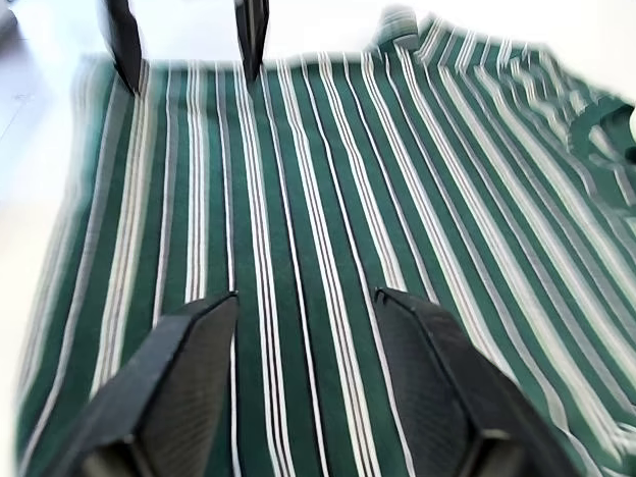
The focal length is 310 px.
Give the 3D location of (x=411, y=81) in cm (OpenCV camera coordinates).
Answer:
(9.2, -15.4, 31.6)

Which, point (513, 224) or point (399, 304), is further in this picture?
point (513, 224)

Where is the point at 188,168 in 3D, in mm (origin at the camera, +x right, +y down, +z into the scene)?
(-94, -50, 228)

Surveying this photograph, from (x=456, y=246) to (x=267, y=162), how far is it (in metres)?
0.150

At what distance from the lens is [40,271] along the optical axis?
173mm

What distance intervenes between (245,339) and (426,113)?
0.254 metres

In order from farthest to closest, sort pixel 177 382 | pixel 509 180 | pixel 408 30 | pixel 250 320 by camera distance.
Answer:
pixel 408 30
pixel 509 180
pixel 250 320
pixel 177 382

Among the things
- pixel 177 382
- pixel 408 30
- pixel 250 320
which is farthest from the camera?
pixel 408 30

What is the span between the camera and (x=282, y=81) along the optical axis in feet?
0.975

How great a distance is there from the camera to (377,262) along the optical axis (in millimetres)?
199

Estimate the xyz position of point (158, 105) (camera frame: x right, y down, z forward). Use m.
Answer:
(-0.129, -0.107, 0.259)

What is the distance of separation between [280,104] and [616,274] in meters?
0.283

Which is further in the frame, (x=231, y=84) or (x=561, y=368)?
(x=231, y=84)

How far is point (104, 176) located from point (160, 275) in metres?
0.088

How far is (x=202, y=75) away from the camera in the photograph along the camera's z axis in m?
0.289

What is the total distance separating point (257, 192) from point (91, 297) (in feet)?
0.384

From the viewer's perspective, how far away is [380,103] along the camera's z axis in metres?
0.293

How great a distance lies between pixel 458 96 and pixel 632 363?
0.256 m

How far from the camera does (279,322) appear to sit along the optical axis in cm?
16.9

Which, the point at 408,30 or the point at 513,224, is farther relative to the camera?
the point at 408,30

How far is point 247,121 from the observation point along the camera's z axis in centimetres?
26.3

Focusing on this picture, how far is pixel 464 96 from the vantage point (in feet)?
1.025

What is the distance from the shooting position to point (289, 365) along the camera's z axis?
6.16 inches
